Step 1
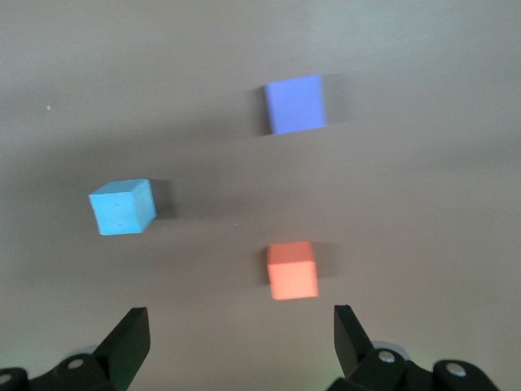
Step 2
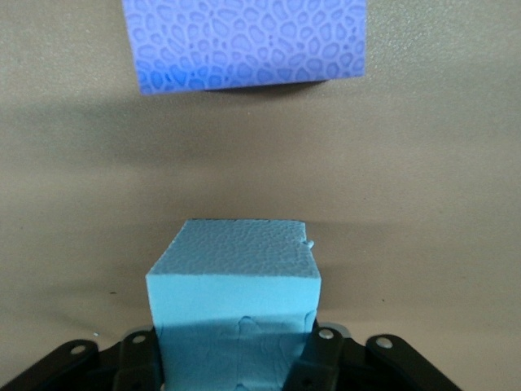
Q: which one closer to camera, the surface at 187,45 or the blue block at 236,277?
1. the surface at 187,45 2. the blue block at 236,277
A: 1
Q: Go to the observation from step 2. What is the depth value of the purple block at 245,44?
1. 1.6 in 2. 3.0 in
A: 2
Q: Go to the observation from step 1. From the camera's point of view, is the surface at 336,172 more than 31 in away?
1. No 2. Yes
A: 1
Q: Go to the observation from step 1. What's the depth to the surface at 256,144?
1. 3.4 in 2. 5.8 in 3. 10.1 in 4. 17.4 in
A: 4
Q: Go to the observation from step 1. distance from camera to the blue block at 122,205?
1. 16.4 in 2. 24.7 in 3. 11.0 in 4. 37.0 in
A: 1
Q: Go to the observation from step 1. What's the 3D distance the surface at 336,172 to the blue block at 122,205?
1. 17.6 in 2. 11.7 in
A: 2
